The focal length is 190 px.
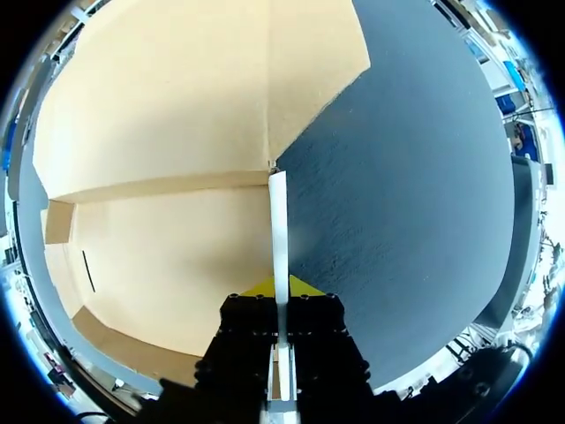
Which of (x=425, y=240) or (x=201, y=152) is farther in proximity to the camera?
(x=425, y=240)

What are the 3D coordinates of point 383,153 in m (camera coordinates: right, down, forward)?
(0.064, -0.038, 0.104)

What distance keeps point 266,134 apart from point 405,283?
0.471 feet

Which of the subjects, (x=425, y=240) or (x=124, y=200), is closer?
(x=124, y=200)

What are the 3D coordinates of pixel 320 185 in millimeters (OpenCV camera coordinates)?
(21, -15, 103)

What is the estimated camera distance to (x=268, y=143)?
95 millimetres

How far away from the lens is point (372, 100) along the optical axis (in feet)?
0.328

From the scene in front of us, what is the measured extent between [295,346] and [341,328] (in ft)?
0.064

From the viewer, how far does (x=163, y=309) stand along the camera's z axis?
0.332ft

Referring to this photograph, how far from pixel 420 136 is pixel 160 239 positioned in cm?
19.5

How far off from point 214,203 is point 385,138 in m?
0.113

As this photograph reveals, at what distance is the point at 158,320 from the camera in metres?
0.102

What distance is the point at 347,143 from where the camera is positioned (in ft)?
0.334

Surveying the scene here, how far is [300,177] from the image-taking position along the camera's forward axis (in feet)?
0.335

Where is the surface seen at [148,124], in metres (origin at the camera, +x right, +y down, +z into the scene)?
(-0.088, -0.057, 0.086)

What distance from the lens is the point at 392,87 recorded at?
0.327 feet

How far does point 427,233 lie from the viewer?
0.365ft

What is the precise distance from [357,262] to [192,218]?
0.338ft

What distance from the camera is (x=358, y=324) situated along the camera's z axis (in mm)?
114

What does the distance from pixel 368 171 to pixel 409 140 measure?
0.046 meters

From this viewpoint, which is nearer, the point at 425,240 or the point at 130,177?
the point at 130,177
